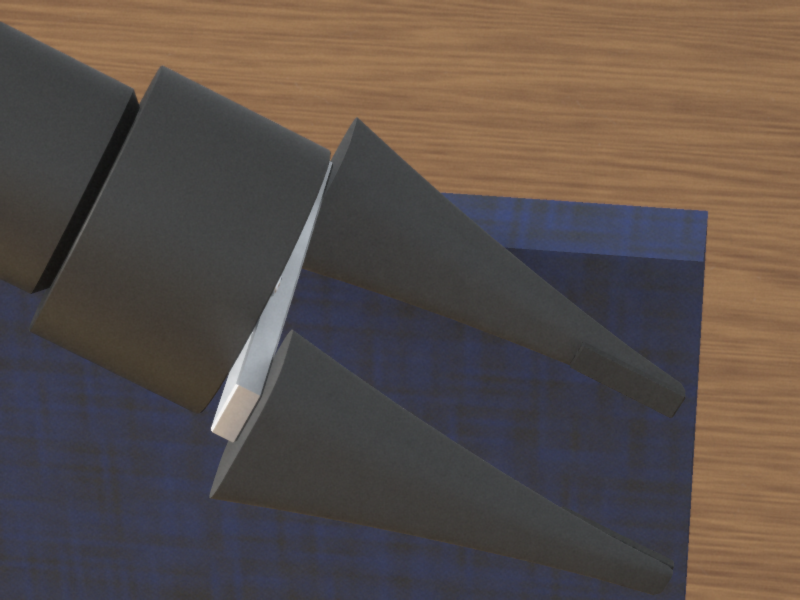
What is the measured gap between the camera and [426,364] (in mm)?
789

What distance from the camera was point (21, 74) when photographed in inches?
26.39

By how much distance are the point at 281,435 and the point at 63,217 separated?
72 mm

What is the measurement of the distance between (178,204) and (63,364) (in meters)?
0.153

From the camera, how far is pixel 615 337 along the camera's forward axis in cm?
74.4

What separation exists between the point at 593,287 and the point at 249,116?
12.0 centimetres

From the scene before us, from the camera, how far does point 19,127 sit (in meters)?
0.665

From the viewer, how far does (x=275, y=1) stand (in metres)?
2.603

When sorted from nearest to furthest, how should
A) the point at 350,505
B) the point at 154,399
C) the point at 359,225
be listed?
the point at 350,505
the point at 359,225
the point at 154,399

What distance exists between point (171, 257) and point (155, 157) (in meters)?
0.021

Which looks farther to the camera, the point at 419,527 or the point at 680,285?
the point at 680,285

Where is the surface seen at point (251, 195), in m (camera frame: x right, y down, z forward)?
(-0.032, -0.022, 0.667)

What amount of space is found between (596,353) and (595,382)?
1.92 inches

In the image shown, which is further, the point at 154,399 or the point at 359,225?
the point at 154,399

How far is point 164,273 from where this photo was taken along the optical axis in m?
0.663

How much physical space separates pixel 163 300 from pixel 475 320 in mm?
101

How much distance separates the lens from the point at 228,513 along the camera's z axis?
0.831 metres

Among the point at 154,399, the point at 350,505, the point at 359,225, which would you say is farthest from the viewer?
the point at 154,399

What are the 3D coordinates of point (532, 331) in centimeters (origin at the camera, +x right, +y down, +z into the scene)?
(3.1, 0.7, 73.9)

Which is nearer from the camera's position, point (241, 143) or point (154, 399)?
point (241, 143)

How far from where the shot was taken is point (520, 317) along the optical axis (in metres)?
0.737

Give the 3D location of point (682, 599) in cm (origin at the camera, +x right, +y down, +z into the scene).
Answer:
(7.4, 7.9, 82.9)

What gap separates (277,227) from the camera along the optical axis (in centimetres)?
66.6
